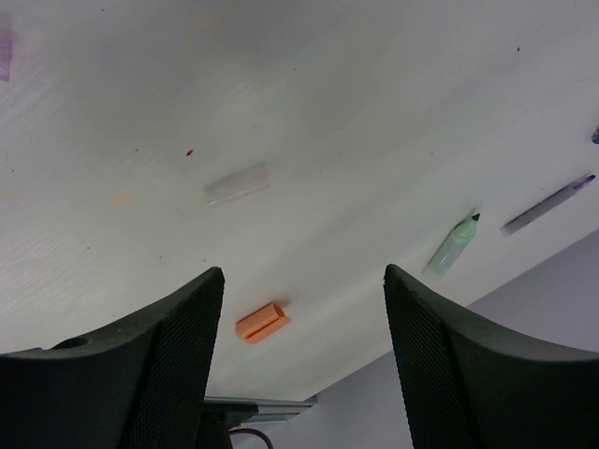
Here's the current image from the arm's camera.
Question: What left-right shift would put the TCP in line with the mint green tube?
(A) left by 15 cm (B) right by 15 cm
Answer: (B)

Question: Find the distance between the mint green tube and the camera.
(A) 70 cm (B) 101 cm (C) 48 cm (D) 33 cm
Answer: (D)

